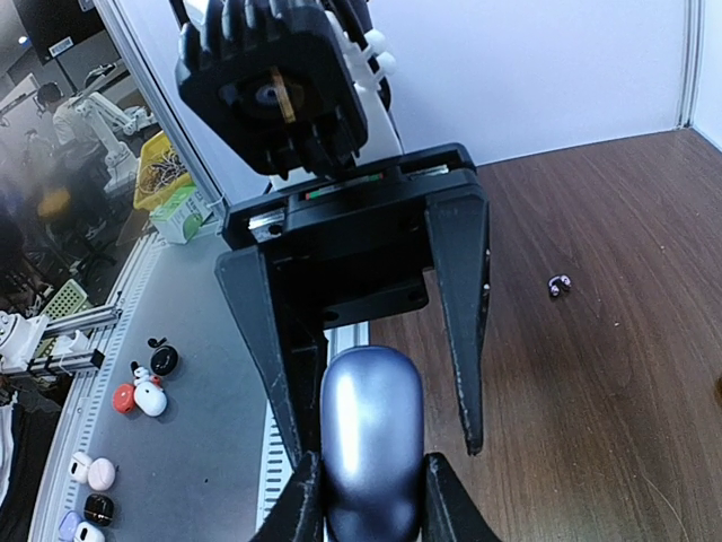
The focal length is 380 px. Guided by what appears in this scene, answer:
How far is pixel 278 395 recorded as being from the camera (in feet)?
0.363

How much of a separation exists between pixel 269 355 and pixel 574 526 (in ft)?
1.057

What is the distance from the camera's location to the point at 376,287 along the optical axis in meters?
0.166

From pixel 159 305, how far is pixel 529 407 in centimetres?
61.7

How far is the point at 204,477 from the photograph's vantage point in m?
0.380

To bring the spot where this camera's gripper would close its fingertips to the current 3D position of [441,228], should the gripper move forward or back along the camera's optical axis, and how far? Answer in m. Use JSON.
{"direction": "forward", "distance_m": 0.024}

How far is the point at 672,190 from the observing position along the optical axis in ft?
1.527

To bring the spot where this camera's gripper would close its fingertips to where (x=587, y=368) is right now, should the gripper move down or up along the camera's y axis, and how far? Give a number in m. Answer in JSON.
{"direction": "down", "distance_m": 0.051}

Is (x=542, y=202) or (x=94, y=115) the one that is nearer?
(x=542, y=202)

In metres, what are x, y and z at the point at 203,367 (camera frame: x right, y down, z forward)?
(-0.231, 0.140, 0.498)

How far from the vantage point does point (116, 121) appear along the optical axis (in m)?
0.992

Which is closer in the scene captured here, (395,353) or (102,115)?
(395,353)

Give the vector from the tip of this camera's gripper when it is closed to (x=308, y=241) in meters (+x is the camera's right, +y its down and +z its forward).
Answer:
(-0.022, -0.064, 0.041)

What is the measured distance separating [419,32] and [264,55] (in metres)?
0.569

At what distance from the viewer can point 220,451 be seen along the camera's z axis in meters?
0.401

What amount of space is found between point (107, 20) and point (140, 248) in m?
0.535

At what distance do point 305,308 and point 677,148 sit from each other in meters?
0.749

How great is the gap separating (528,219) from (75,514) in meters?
0.786

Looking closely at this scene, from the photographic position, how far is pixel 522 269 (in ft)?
1.513

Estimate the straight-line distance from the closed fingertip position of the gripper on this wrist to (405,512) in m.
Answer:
0.017

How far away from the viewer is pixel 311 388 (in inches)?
5.07

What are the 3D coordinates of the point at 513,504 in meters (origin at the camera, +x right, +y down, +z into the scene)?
(0.133, 0.213, 0.284)

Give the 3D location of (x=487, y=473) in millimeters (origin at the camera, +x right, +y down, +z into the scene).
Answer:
(114, 192, 312)

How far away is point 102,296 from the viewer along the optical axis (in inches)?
31.90

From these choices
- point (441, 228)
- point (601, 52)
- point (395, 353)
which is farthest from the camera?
point (601, 52)

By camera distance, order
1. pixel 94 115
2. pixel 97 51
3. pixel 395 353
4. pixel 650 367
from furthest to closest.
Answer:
1. pixel 94 115
2. pixel 97 51
3. pixel 650 367
4. pixel 395 353

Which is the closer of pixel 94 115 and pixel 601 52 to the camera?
pixel 601 52
